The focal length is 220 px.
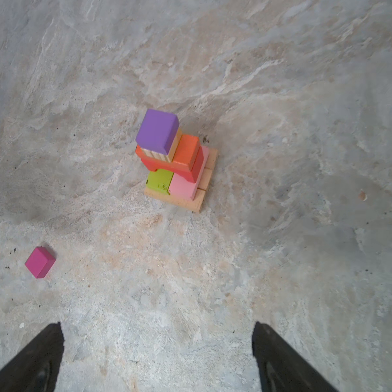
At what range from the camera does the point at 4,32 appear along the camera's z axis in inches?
16.68

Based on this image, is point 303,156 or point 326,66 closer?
point 303,156

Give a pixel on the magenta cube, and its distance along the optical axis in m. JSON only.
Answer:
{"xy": [40, 261], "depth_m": 0.266}

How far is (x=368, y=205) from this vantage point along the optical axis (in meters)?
0.26

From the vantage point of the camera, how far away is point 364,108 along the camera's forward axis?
286 mm

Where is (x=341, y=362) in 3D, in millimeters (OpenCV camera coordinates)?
(134, 147, 225)

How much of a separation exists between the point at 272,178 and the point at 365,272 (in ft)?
0.40

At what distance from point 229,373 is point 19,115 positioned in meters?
0.49

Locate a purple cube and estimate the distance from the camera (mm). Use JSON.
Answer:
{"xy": [156, 132], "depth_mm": 193}

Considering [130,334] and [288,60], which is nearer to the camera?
[130,334]

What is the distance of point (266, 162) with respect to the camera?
28.3 centimetres

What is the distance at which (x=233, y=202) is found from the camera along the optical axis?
27.5 centimetres

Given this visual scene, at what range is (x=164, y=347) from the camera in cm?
24.1

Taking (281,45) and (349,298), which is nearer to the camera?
(349,298)

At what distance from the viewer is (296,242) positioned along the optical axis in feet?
0.84

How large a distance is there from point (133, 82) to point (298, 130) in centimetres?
24.0

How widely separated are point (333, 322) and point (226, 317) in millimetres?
100

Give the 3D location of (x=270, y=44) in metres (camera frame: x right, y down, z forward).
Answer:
(0.092, -0.184, 0.323)

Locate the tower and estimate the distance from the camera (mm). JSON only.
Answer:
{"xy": [176, 169], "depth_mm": 229}

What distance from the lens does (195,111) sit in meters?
0.31
